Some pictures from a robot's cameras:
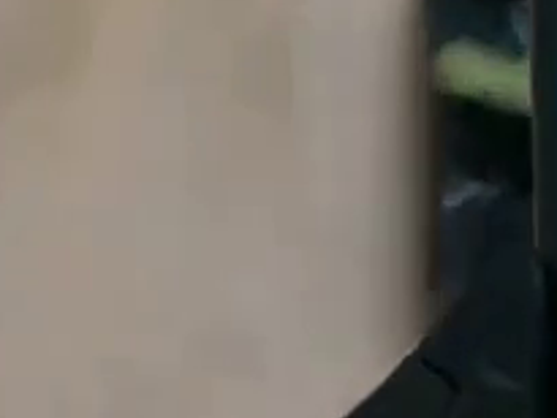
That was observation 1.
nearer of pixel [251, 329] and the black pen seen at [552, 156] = The black pen seen at [552, 156]
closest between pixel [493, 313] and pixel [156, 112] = Pixel [493, 313]
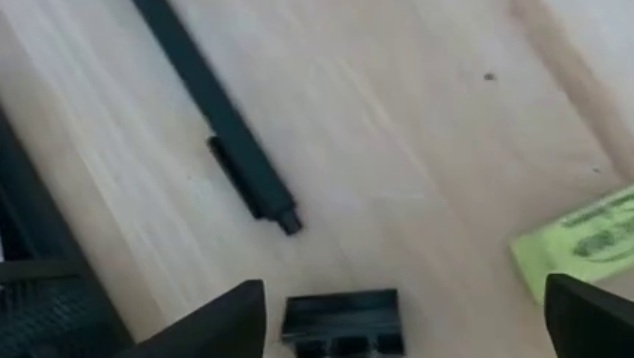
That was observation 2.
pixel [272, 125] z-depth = 15.0 centimetres
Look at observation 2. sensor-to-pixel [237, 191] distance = 14.5 centimetres
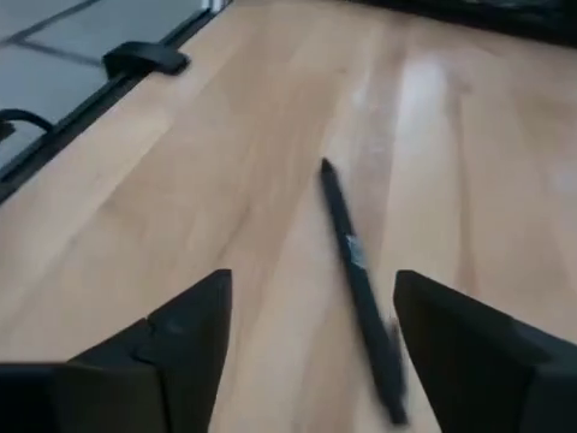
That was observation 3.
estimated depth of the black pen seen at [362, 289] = 17.3 centimetres
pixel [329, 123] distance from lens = 26.2 centimetres
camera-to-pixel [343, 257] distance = 18.6 centimetres
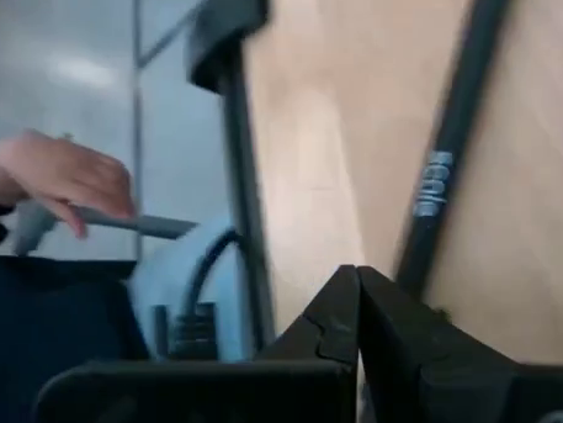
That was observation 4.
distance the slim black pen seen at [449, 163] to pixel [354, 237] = 3.9 centimetres
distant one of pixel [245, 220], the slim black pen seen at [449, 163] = Pixel [245, 220]
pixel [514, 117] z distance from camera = 9.9 centimetres
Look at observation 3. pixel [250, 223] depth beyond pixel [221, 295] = 10.5 centimetres
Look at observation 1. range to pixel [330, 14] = 29.2 centimetres
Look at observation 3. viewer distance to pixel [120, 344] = 6.3 centimetres
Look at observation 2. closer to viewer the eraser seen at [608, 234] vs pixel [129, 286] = The eraser seen at [608, 234]
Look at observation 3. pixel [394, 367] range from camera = 15.2 centimetres
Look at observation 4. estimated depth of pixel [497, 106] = 10.2 centimetres
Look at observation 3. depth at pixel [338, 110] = 27.5 centimetres
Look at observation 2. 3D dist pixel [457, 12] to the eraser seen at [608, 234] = 7.8 centimetres
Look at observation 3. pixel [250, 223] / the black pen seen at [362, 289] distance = 6.3 centimetres
